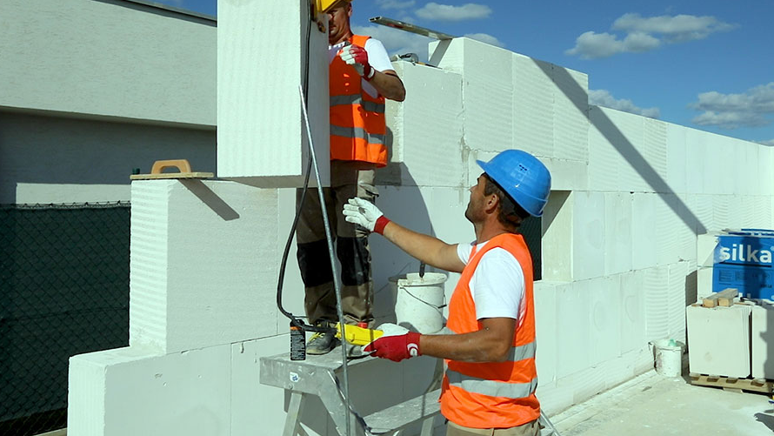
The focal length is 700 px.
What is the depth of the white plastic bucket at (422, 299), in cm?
337.9
